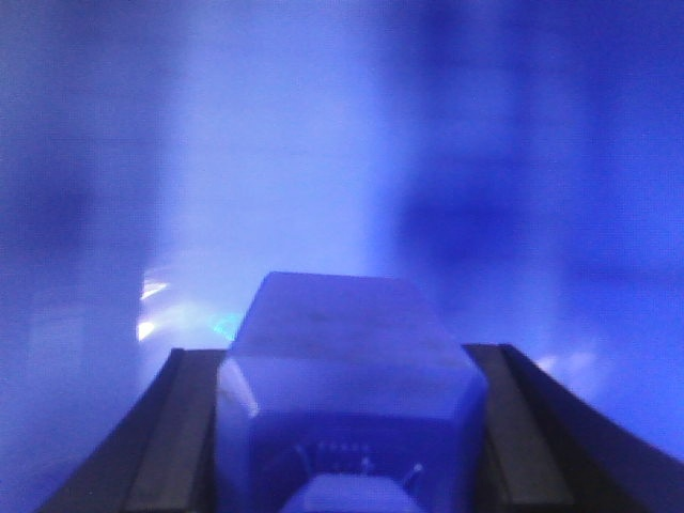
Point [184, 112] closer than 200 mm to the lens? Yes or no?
no
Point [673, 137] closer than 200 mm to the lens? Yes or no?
no
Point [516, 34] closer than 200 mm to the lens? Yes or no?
no
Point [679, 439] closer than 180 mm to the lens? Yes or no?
no
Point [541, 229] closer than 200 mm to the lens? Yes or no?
no
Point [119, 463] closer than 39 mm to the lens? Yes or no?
no
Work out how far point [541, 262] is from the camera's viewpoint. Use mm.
298 mm
